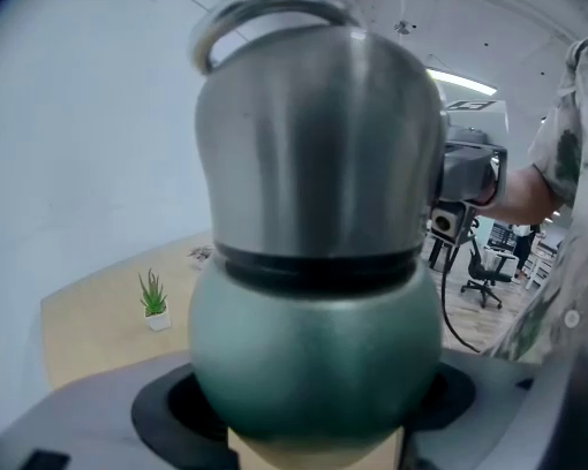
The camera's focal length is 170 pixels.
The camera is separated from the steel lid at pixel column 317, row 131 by 3 inches.
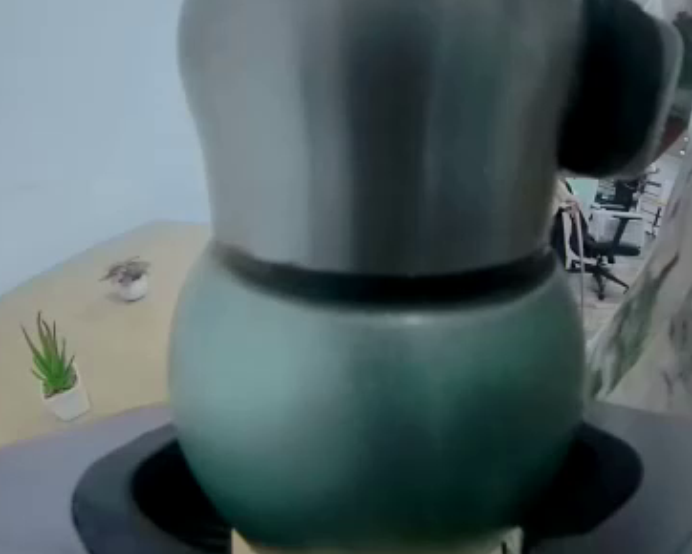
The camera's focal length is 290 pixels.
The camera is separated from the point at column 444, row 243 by 3 inches.
